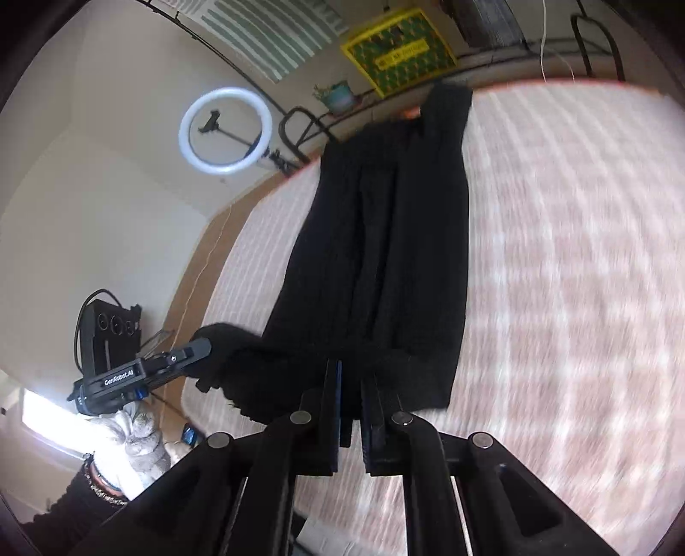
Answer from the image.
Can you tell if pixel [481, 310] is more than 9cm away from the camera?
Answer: Yes.
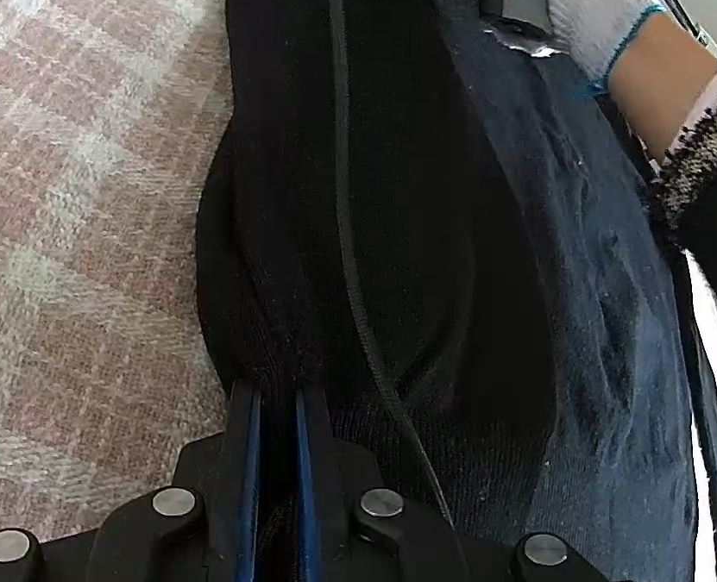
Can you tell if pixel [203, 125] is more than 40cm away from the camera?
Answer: No.
